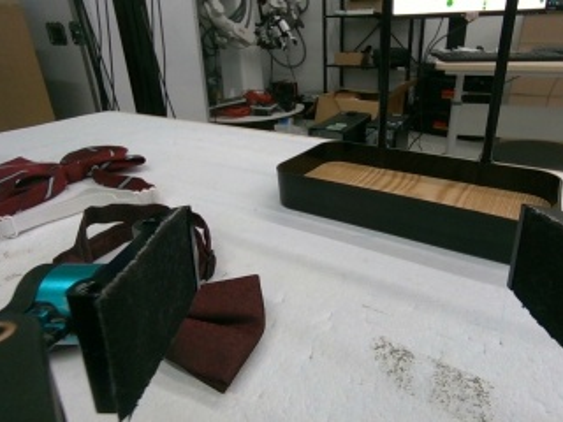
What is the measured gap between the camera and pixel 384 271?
0.222 m

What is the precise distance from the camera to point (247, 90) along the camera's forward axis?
308.9 cm

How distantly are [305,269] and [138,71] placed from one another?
1367 millimetres

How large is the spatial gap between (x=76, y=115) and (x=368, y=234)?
237.5 centimetres

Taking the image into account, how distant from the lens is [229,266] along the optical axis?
0.238m

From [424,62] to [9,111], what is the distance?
2406mm

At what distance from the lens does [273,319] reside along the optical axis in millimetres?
194

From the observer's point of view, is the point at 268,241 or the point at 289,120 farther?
the point at 289,120

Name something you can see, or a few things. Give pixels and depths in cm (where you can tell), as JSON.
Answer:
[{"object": "plain tie", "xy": [224, 331]}, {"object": "tray", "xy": [416, 206], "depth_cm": 24.0}]

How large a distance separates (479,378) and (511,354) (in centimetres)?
2.3

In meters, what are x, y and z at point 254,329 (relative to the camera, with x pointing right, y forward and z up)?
(-0.012, 0.176, -0.054)

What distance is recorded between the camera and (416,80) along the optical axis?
2.687 meters

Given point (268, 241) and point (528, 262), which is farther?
point (268, 241)

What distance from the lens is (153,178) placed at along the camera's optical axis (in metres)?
0.384

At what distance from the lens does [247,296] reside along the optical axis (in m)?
0.185

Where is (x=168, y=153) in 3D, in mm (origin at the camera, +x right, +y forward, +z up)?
(-131, 458, 67)

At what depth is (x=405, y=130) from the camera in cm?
185.8

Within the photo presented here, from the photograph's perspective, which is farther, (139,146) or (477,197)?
(139,146)
